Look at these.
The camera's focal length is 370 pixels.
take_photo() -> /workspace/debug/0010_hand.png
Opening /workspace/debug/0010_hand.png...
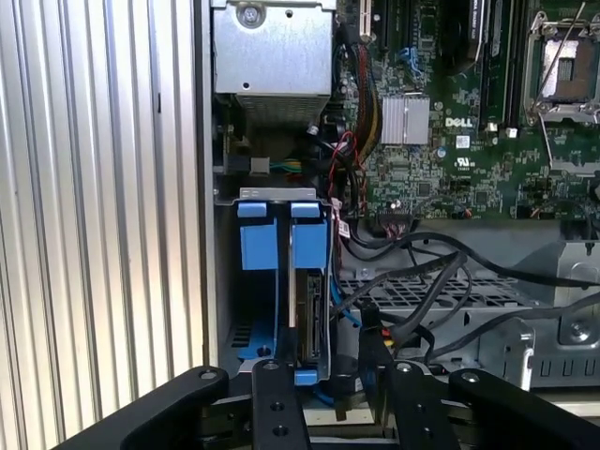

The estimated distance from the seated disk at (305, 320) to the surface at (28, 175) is 30.0 cm.
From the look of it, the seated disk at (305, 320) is 23.0 cm from the camera.
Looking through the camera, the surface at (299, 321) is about 23.0 cm away.
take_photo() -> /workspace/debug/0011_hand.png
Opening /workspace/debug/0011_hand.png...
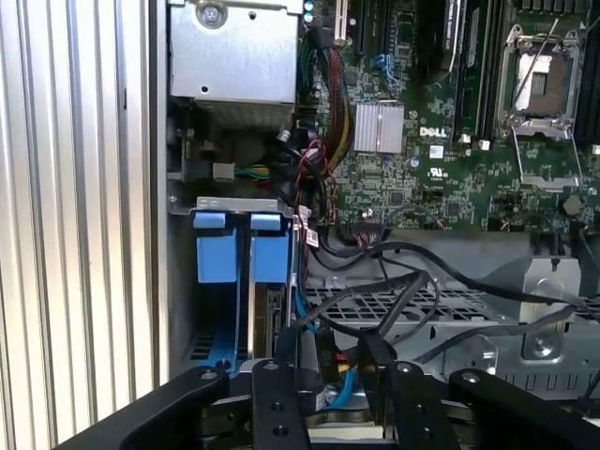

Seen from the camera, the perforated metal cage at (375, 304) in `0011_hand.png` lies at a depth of 32.3 cm.
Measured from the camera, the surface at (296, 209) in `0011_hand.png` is 28.1 cm away.
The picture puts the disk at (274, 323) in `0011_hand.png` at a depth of 22.1 cm.
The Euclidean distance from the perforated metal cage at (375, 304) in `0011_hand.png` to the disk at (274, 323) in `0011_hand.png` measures 13.1 cm.
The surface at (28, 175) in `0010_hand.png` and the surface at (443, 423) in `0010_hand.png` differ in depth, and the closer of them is the surface at (443, 423) in `0010_hand.png`.
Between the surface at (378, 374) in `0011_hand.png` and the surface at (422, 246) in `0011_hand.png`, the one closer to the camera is the surface at (378, 374) in `0011_hand.png`.
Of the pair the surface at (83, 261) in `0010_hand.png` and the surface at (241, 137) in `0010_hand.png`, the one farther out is the surface at (83, 261) in `0010_hand.png`.
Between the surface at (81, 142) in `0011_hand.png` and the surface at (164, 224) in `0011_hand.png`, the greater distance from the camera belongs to the surface at (81, 142) in `0011_hand.png`.
